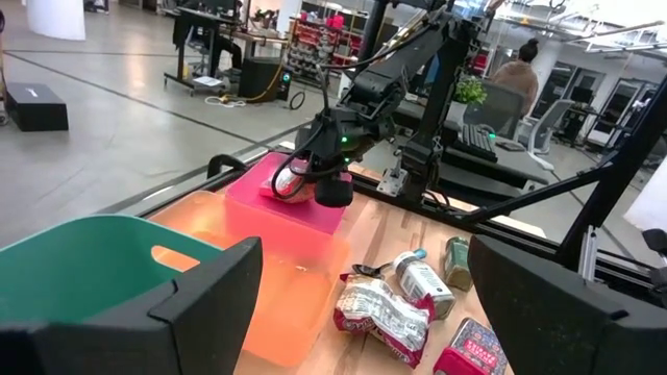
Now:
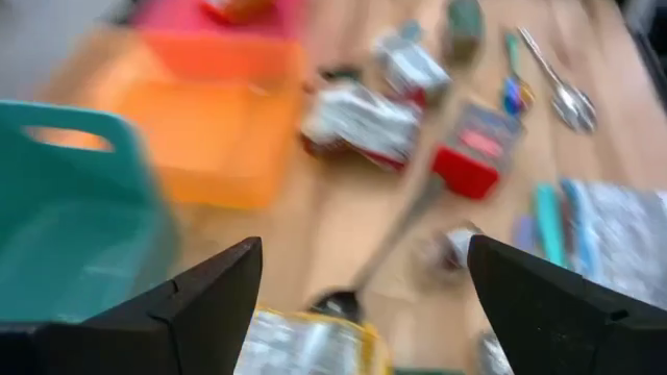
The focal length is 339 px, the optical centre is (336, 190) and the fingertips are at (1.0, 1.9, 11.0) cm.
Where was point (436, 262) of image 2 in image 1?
out of view
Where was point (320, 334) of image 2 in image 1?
out of view
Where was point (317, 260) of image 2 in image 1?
out of view
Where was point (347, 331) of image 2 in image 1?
out of view
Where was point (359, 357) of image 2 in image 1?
out of view
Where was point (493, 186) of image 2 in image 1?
out of view
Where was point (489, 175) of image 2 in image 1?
out of view
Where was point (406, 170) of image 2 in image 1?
[418, 363]
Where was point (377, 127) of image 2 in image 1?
[398, 320]
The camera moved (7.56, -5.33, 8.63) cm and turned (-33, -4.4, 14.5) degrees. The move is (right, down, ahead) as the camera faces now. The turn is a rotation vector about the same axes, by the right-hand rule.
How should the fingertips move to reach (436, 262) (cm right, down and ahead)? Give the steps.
Same point in image 1: out of view, so can't triangulate
Depth by eye ≈ 26.9 cm
Right of the camera = (x − centre x) × depth / focal length = (436 − 336) × 26.9 / 339 = 7.9 cm
Down from the camera = (y − centre y) × depth / focal length = (262 − 190) × 26.9 / 339 = 5.7 cm
Offset = (right, down, depth) − fingertips = (7.9, 5.7, 26.9) − (1.0, 1.9, 11.0) = (6.9, 3.8, 15.9) cm
Between the fingers? no
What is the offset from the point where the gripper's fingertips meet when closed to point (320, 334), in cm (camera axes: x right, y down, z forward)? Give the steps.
Same point in image 1: out of view, so can't triangulate
Depth by eye ≈ 22.4 cm
Right of the camera = (x − centre x) × depth / focal length = (320 − 336) × 22.4 / 339 = -1.1 cm
Down from the camera = (y − centre y) × depth / focal length = (334 − 190) × 22.4 / 339 = 9.5 cm
Offset = (right, down, depth) − fingertips = (-1.1, 9.5, 22.4) − (1.0, 1.9, 11.0) = (-2.1, 7.6, 11.4) cm
Between the fingers? no
